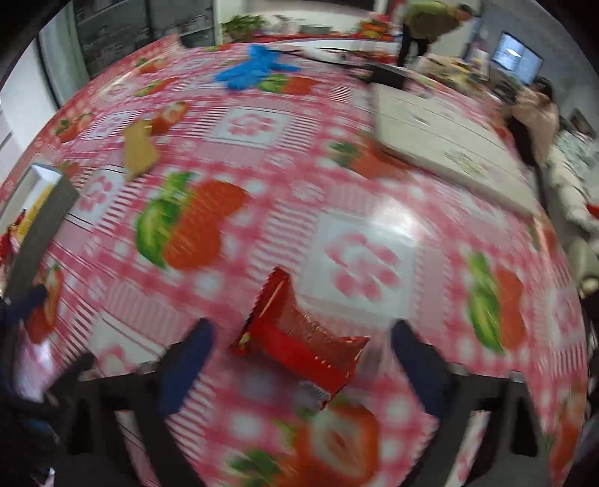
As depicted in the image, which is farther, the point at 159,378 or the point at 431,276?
the point at 431,276

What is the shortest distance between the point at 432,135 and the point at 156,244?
0.290m

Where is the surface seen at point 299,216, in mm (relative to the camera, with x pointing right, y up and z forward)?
(-2, 26, 153)

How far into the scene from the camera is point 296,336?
100 millimetres

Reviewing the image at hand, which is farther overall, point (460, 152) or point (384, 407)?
point (460, 152)

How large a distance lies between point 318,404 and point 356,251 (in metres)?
0.095

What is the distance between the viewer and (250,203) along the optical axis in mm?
156

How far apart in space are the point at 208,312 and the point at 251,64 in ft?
1.136

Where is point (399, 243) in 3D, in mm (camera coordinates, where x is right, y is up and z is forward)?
(67, 9, 150)

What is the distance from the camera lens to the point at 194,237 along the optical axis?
141 millimetres

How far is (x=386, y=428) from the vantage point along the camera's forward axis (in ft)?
0.321

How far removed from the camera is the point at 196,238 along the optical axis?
14.1 centimetres

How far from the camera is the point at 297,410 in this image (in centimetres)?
10.2

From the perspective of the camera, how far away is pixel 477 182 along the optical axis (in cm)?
18.3

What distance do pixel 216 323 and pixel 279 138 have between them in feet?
0.541

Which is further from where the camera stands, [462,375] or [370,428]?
[370,428]

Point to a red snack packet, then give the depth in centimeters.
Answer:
(299,337), 10.1 centimeters

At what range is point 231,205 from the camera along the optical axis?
0.506 feet
